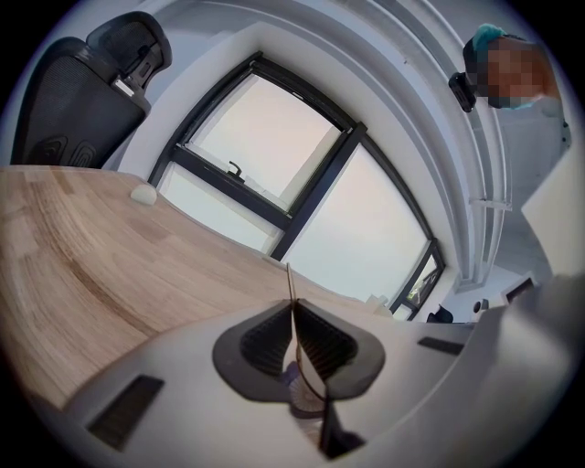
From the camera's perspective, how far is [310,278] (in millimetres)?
1031

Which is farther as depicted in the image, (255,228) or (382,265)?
(382,265)

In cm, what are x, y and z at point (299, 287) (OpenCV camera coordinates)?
(2.1, 18.1, 45.4)

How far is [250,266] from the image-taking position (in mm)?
379

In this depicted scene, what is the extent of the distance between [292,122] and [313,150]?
22.4 centimetres

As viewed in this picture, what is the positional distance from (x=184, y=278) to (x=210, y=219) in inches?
26.32

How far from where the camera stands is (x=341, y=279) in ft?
3.630

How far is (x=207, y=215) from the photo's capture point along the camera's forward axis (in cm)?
74.1

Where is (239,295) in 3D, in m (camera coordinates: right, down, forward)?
(-0.102, 0.117, 0.242)

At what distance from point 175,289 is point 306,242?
2.759ft

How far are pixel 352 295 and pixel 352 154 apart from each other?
1213mm

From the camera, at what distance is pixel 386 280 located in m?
1.268

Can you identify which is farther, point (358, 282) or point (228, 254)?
point (358, 282)

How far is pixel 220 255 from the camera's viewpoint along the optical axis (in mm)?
325

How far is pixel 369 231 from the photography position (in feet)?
3.487

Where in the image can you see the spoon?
(291, 286)

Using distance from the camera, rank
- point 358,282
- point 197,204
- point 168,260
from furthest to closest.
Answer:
point 358,282, point 197,204, point 168,260

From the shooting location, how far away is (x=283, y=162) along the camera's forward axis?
79.0 centimetres
